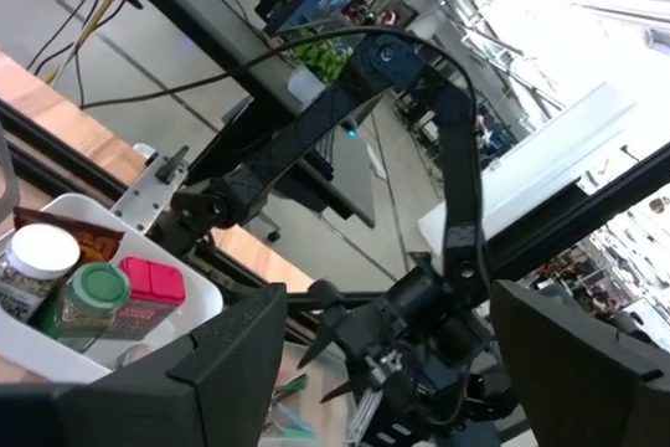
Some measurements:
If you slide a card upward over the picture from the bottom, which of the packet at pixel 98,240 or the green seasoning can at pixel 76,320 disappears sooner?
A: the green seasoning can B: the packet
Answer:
A
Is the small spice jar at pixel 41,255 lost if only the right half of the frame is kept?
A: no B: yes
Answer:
B
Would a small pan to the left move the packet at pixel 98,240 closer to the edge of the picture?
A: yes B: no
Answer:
B
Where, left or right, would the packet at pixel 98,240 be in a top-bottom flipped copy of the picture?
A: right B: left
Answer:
B
